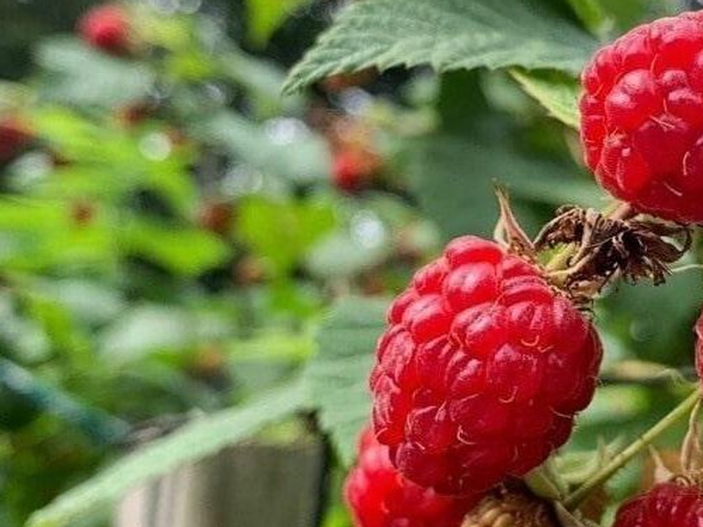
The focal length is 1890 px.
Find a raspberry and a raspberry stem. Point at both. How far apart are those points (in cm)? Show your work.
Raspberry: pixel (480, 368), depth ≈ 16.3 cm
Raspberry stem: pixel (634, 449), depth ≈ 17.9 cm
Offset in the image plane ≈ 1.7 cm
Depth offset = 17.9 - 16.3 = 1.6 cm
Straight-line distance = √(offset in the image plane² + depth offset²) = √(1.7² + 1.6²) = 2.3 cm
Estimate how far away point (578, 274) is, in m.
0.17
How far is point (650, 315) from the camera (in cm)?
29.6
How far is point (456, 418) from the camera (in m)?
0.16
